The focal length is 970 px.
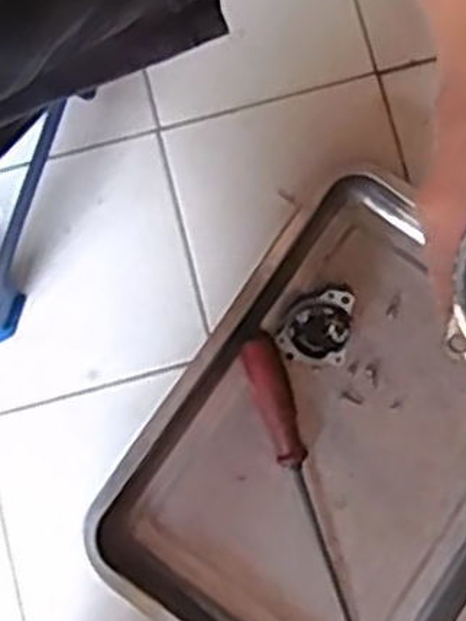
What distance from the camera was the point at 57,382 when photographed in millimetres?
829

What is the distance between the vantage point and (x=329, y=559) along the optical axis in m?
0.812

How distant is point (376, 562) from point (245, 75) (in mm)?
415

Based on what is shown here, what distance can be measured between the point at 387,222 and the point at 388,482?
0.211m

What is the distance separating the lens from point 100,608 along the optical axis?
79.7cm

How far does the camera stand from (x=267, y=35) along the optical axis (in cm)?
82.2

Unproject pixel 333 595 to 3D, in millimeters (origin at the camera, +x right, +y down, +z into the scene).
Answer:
(80, 221, 810)

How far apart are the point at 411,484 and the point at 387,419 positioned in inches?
2.15

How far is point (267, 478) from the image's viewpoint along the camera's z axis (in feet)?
2.665

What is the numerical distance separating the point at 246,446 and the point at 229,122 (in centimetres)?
27.1

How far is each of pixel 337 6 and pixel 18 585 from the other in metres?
0.547

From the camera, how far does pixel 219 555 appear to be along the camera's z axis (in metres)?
0.803

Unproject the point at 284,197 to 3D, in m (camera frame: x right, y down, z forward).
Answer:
(0.044, -0.097, 0.826)

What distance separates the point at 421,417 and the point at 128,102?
0.364 metres

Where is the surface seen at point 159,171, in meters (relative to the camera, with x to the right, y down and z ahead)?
(-0.063, -0.120, 0.833)

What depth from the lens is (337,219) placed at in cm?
81.8

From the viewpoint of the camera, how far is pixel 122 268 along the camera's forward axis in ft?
2.737

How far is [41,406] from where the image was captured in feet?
2.713
